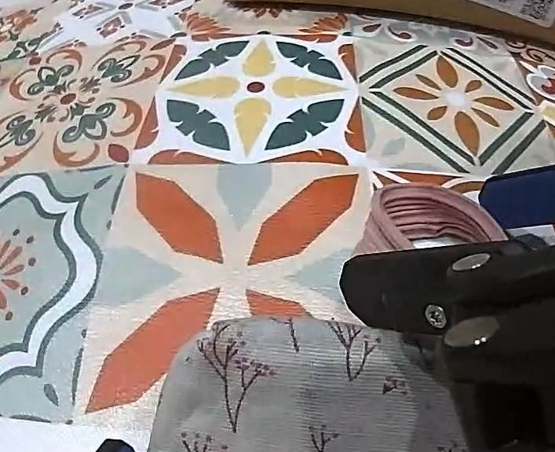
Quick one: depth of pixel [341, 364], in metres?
0.099
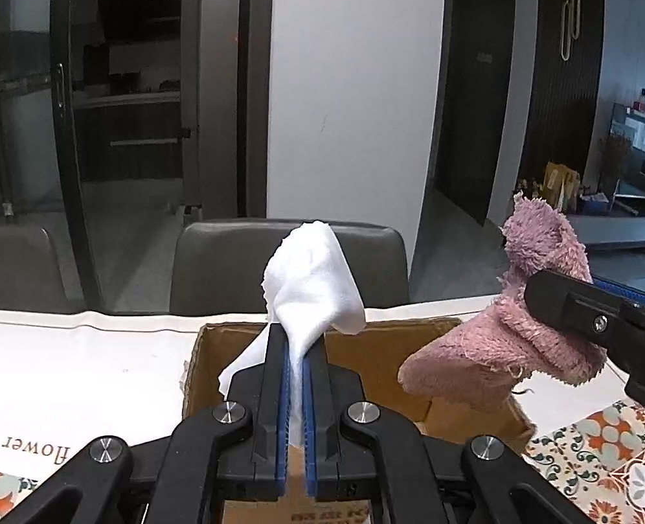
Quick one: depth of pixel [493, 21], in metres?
2.322
